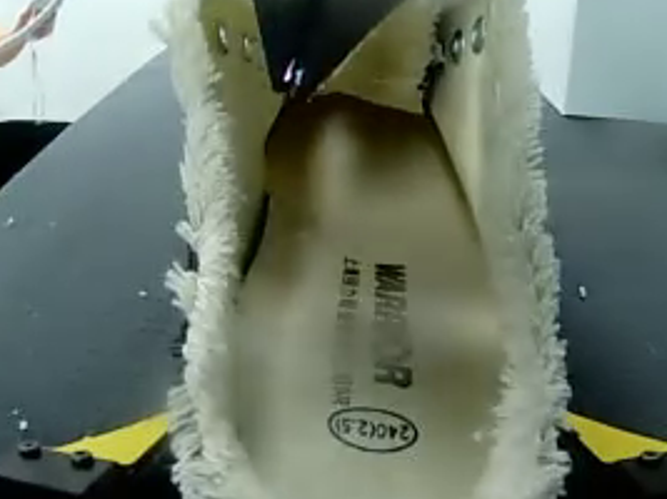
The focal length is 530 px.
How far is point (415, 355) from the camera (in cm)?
11.9
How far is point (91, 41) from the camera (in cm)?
136.3
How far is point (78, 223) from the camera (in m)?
0.215
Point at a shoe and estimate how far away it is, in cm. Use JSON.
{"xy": [370, 402], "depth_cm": 10.5}
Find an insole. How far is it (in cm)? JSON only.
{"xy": [370, 323], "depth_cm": 12.7}
